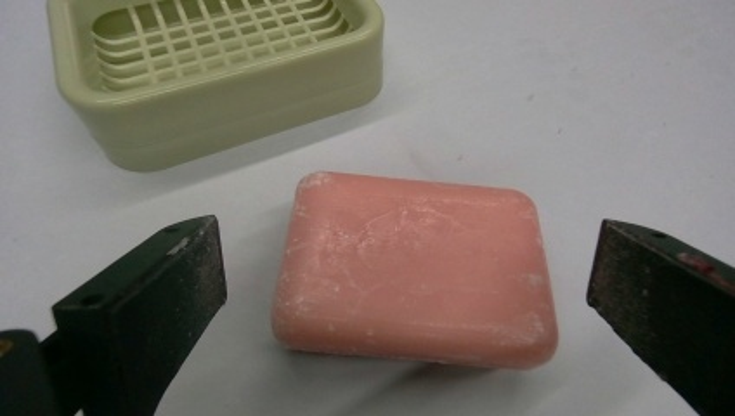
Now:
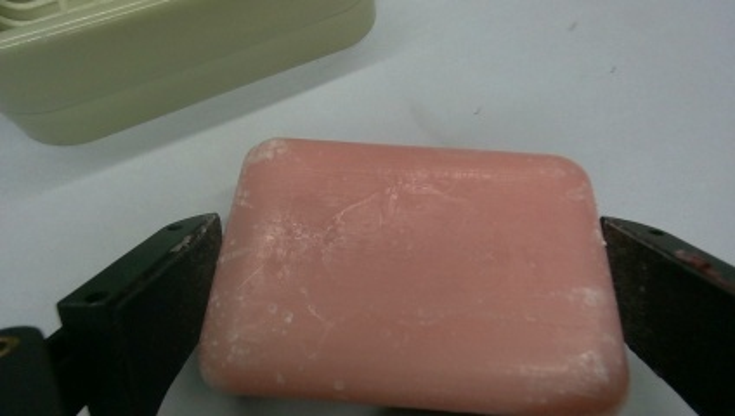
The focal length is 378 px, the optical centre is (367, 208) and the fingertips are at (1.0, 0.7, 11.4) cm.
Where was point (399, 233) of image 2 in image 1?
[409, 236]
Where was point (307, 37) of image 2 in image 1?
[333, 98]
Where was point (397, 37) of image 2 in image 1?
[399, 100]
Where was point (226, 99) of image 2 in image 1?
[268, 141]
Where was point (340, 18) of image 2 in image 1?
[358, 85]
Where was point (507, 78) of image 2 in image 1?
[481, 134]
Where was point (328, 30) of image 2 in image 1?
[348, 94]
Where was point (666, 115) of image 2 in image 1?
[597, 165]
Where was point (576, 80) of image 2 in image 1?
[532, 137]
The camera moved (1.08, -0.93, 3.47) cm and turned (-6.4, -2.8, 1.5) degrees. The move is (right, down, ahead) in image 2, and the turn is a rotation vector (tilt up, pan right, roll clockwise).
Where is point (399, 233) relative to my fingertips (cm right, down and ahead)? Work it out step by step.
Match in image 1: (409, 236)
Lens distortion: small
With the camera's turn undone = (409, 236) rotated by (6.4, 2.8, -1.5) degrees = (428, 192)
Disparity in y = 192 - 233 = -41 px
Pixels from centre = 192 - 208 = -16 px
Depth = (focal length * move down - pixels from centre * move ahead) / disparity = (378 * (-0.93) - (-16) * 3.47) / (-41) = (-351.54 - (-55.52)) / (-41) = -296.02 / (-41) = 7.2 cm
Right of the camera = (x - centre x) * depth / focal length = (399 - 367) * 7.2 / 378 = 0.6 cm
Down from the camera = (y - centre y) * depth / focal length = (233 - 208) * 7.2 / 378 = 0.5 cm
Offset = (right, down, depth) - fingertips = (0.6, 0.5, 7.2) - (1.0, 0.7, 11.4) = (-0.4, -0.2, -4.2) cm
Would the fingertips close on that exact spot? maybe
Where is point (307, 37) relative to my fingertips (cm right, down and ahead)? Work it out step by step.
Match in image 1: (333, 98)
Lens distortion: small
With the camera's turn undone = (333, 98) rotated by (6.4, 2.8, -1.5) degrees = (347, 52)
Disparity in x = 347 - 307 = 40 px
Pixels from centre = 347 - 367 = -20 px
Depth = (focal length * move right - pixels from centre * move ahead) / disparity = (378 * 1.08 - (-20) * 3.47) / 40 = (408.24 - (-69.4)) / 40 = 477.64 / 40 = 11.9 cm
Right of the camera = (x - centre x) * depth / focal length = (307 - 367) * 11.9 / 378 = -1.9 cm
Down from the camera = (y - centre y) * depth / focal length = (37 - 208) * 11.9 / 378 = -5.4 cm
Offset = (right, down, depth) - fingertips = (-1.9, -5.4, 11.9) - (1.0, 0.7, 11.4) = (-2.9, -6.1, 0.5) cm
Would the fingertips close on that exact spot? no
